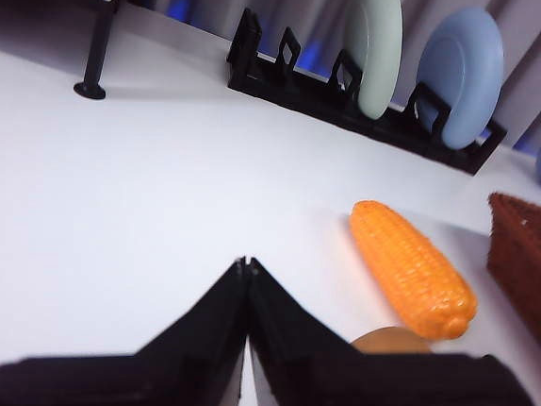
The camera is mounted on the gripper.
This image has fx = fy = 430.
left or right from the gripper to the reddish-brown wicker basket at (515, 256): right
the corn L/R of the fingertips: right
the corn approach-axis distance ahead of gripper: 0.133 m
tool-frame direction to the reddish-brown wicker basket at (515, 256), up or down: down
